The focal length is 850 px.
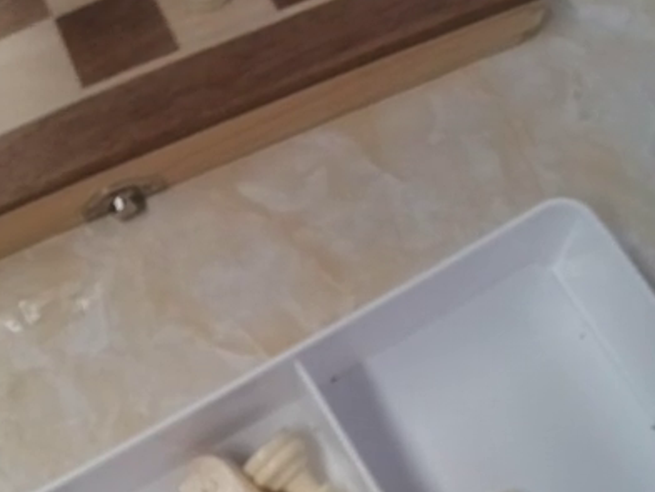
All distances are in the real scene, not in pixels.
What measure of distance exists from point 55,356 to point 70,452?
28mm

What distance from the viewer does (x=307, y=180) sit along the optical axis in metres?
0.250

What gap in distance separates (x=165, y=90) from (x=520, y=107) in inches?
4.29

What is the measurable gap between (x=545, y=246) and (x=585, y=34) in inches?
3.50

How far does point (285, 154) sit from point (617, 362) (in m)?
0.112

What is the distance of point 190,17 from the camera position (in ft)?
0.802

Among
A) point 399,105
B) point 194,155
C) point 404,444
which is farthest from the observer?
point 399,105

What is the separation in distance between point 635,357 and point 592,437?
0.078ft

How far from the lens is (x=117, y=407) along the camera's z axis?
8.74 inches

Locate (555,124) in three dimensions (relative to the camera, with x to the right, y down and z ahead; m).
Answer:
(0.071, -0.038, 0.259)

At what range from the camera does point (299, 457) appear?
203 mm

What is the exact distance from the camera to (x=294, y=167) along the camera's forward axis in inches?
9.92

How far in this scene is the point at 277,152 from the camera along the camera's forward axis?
0.254 metres

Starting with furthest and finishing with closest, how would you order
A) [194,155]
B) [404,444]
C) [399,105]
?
1. [399,105]
2. [194,155]
3. [404,444]

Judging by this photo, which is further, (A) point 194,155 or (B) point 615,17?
(B) point 615,17

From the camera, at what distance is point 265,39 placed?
241mm

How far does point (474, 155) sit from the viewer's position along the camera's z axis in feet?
0.835

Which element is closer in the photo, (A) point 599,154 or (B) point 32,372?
(B) point 32,372

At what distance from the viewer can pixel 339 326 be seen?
0.632 ft

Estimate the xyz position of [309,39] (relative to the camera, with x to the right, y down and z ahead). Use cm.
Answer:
(-0.5, -5.9, 24.1)

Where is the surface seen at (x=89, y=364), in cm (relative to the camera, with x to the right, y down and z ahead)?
(-6.5, 3.3, 22.7)

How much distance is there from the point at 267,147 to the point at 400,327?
0.237ft

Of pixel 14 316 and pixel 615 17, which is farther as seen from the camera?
pixel 615 17
